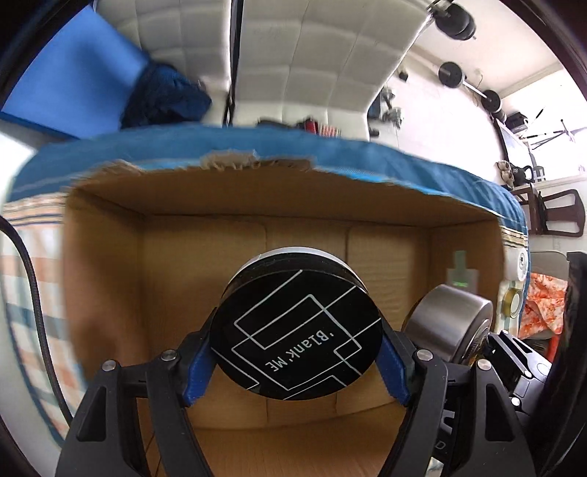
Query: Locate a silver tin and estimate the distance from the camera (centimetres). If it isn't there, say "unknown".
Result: [449, 317], 11.2 cm
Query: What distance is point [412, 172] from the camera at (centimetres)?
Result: 24.6 cm
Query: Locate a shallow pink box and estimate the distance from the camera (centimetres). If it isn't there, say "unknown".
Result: unknown
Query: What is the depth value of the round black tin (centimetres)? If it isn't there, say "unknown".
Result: 8.8 cm
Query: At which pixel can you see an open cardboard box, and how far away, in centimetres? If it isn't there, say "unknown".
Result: [206, 230], 19.4 cm
